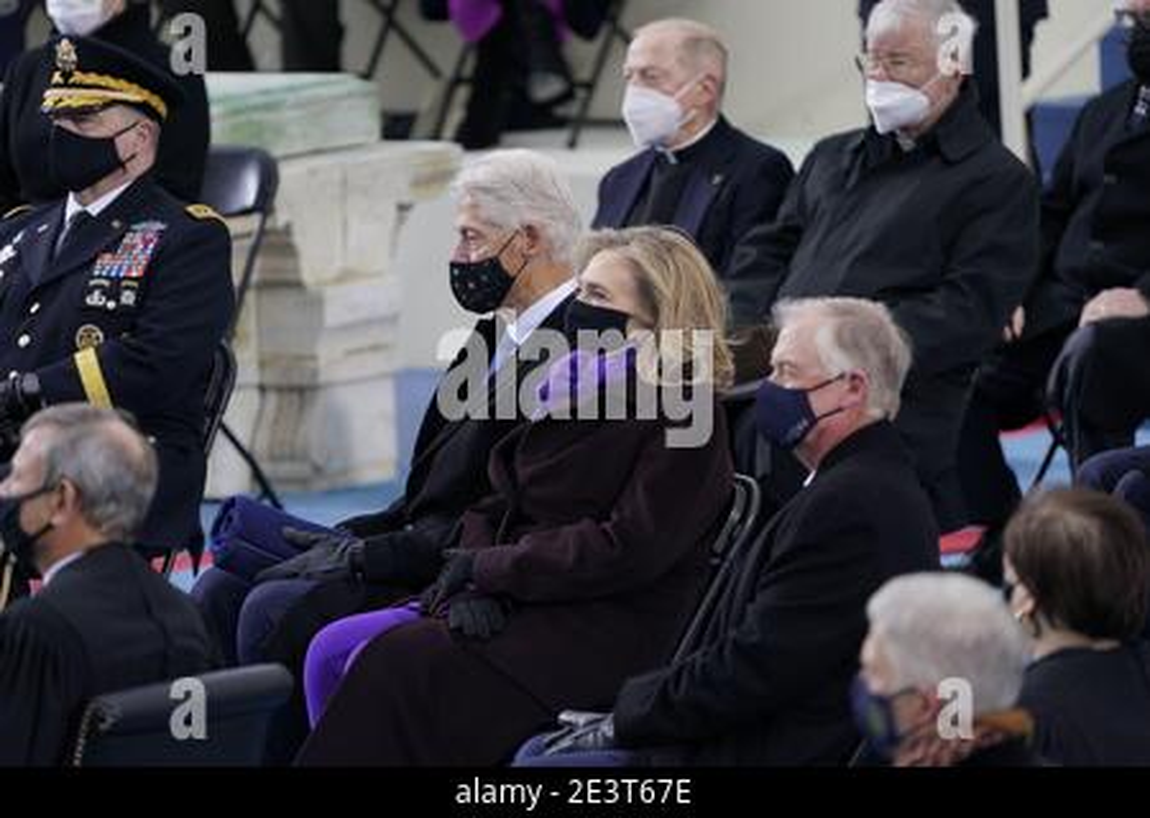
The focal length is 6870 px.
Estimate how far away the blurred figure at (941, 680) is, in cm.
1030.5
